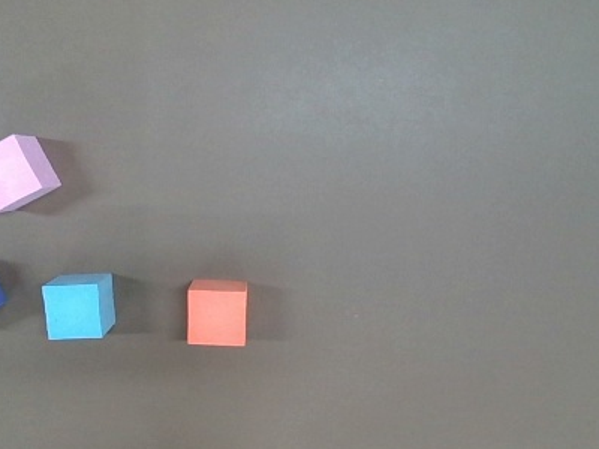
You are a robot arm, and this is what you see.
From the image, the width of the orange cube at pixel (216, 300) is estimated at 2.4 inches.
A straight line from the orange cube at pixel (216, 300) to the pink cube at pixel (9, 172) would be 9.7 inches long.
